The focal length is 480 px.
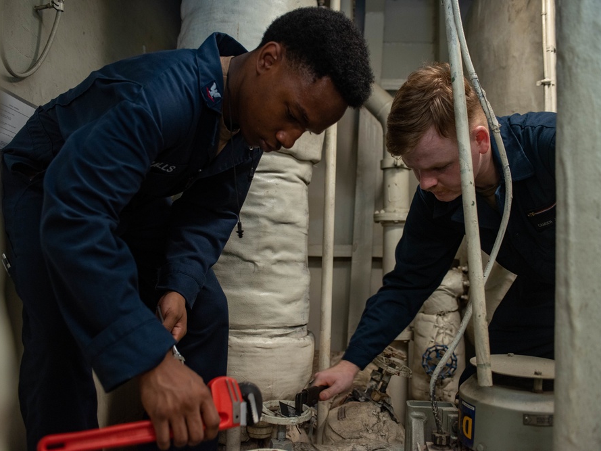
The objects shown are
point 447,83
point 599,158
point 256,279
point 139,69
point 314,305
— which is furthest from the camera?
point 314,305

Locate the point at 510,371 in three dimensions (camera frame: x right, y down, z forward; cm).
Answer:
(35, 24, 80)

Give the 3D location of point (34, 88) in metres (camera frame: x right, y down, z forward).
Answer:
(-0.65, -0.34, 1.19)

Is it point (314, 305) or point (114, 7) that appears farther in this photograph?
point (314, 305)

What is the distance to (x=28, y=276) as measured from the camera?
2.87ft

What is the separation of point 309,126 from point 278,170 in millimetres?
595

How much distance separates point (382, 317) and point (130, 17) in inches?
54.2

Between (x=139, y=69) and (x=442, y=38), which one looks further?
(x=442, y=38)

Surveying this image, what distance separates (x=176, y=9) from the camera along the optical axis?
2152mm

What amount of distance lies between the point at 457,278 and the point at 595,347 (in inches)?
58.7

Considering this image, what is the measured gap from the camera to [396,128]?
112 centimetres

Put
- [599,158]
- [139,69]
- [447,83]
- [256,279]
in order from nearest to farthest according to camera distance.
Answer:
[599,158] < [139,69] < [447,83] < [256,279]

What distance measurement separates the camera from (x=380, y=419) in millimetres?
1765

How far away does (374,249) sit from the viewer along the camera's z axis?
2295 millimetres

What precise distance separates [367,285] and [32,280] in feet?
5.28

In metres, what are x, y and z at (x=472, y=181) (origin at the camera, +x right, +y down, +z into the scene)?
(0.27, -0.07, 0.75)

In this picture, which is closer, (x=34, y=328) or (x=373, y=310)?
(x=34, y=328)

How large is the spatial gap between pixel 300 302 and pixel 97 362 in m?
0.93

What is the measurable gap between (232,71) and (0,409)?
84 centimetres

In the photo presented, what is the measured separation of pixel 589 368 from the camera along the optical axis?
1.49ft

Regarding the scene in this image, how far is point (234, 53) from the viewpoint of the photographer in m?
1.08

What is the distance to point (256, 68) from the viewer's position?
37.3 inches

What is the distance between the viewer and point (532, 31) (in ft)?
5.75
